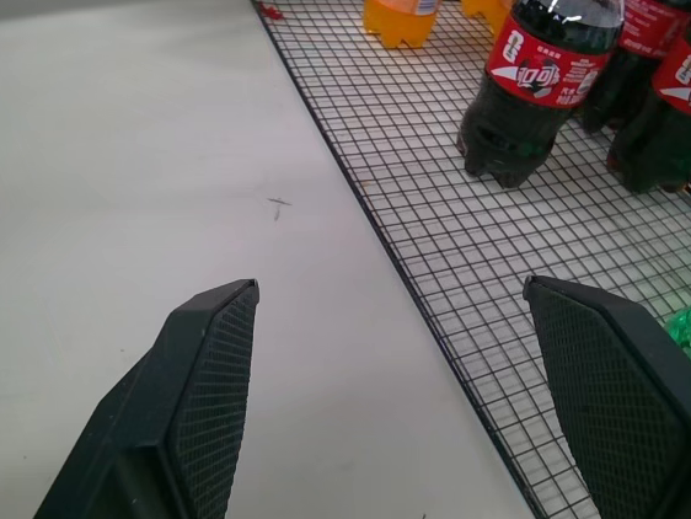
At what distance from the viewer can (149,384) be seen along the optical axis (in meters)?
0.064

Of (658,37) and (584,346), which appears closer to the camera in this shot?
(584,346)

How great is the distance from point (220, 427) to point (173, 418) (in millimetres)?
14

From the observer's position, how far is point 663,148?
12.58 inches

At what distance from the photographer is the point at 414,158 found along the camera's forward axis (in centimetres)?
33.3

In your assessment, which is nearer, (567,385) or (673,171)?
(567,385)

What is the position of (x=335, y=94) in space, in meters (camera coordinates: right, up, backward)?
(-0.007, 0.123, -0.362)

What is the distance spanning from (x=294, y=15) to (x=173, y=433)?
1.434 feet

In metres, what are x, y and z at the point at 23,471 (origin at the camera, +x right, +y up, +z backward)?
(-0.117, -0.077, -0.174)

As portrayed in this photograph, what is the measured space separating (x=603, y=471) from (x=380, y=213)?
0.230 meters

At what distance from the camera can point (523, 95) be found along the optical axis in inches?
10.82

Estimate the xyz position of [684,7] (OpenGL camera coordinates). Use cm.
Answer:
(21.2, 15.8, -30.4)

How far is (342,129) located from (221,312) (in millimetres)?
276

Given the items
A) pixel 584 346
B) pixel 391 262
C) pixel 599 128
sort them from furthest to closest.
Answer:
pixel 599 128
pixel 391 262
pixel 584 346

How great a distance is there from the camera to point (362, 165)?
0.318 meters

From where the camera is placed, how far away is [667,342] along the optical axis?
0.068 metres

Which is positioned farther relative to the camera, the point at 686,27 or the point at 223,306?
the point at 686,27

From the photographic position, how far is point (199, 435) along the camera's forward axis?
66mm

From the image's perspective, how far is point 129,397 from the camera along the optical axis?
63mm

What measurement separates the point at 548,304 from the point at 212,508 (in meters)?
0.069

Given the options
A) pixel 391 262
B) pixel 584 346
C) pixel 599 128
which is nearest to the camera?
pixel 584 346

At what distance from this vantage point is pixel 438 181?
0.323 m
